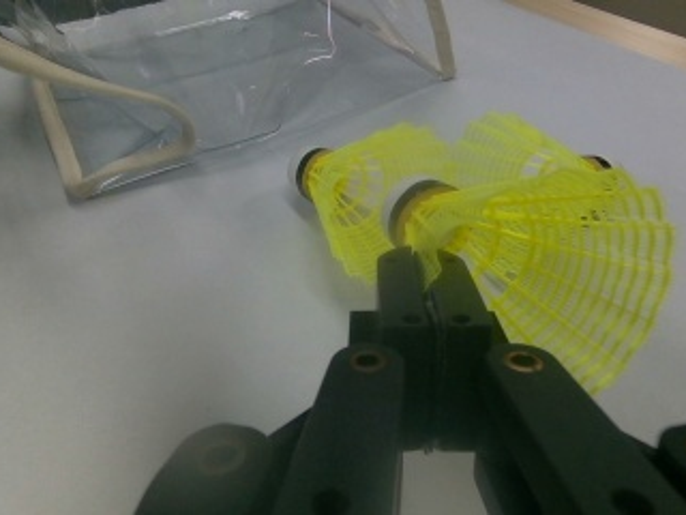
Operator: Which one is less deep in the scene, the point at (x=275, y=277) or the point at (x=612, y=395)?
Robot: The point at (x=612, y=395)
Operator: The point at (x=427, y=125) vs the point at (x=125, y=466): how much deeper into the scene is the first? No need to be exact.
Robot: 5 in
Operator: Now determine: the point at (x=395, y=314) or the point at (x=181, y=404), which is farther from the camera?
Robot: The point at (x=181, y=404)
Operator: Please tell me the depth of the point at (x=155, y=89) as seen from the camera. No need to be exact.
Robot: 13 in
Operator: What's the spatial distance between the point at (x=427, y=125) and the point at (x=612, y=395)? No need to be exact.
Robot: 7 in
